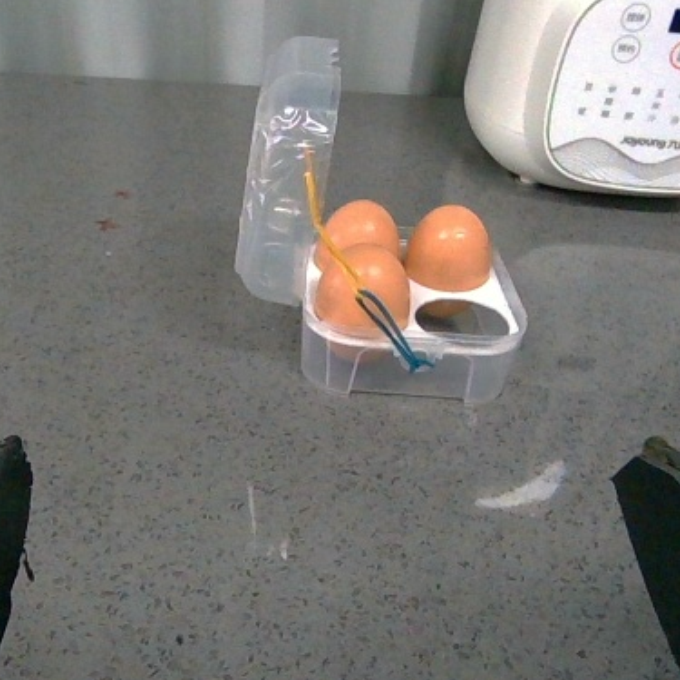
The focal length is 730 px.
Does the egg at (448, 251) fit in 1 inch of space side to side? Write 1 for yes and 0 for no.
0
